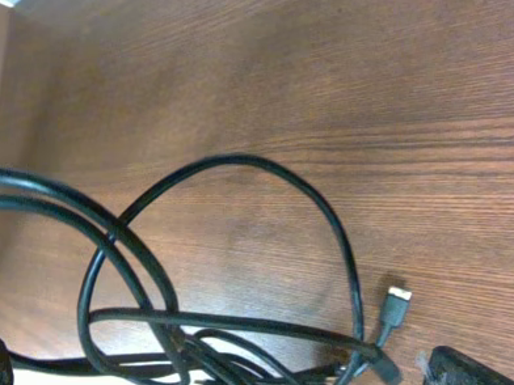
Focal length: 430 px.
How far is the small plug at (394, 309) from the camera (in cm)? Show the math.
True size ≈ 4.4 cm
Edges: (382, 346), (401, 288)
Size in the image = √((401 - 382)² + (346 - 288)²) = 61 px
Distance from the camera = focal length × true size / size in the image = 430 × 4.4 / 61 = 31.0 cm
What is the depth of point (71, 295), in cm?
60.8
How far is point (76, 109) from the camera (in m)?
0.668
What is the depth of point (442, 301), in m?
0.275
